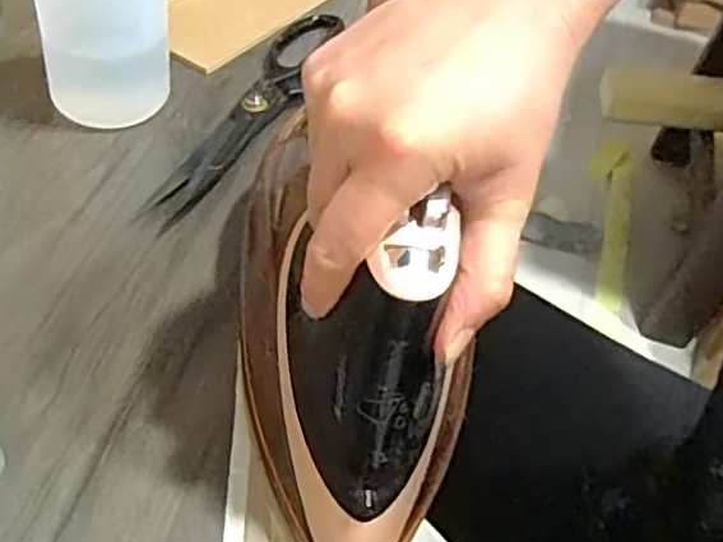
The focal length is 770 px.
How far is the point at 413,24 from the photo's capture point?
10.68 inches

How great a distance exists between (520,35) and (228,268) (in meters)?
0.198

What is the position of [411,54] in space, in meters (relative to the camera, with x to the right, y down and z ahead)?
(0.015, -0.072, 0.260)

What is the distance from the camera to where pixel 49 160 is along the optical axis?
43.5cm

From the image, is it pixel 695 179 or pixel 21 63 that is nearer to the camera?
pixel 21 63

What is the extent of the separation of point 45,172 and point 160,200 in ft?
0.236

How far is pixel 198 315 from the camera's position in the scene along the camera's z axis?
1.247 feet

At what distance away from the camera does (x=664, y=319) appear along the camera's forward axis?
142.4 cm

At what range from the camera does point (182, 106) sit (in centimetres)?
49.1

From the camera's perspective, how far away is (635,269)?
1.478 metres

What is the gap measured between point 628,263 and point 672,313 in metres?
0.117

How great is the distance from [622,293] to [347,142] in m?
1.297

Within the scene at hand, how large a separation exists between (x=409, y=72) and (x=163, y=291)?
19.1 centimetres

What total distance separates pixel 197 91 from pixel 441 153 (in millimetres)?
308

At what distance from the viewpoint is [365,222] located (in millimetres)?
246

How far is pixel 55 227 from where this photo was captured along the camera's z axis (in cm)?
40.0

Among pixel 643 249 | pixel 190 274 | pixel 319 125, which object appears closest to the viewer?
pixel 319 125

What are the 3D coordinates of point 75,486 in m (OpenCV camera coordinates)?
(-0.119, 0.089, 0.308)

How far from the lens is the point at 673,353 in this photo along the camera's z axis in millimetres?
1423

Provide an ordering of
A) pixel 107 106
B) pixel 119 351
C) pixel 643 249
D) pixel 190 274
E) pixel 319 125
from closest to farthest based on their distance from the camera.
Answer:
1. pixel 319 125
2. pixel 119 351
3. pixel 190 274
4. pixel 107 106
5. pixel 643 249

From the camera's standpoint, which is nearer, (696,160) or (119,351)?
(119,351)

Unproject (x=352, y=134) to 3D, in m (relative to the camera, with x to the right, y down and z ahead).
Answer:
(-0.004, -0.044, 0.246)
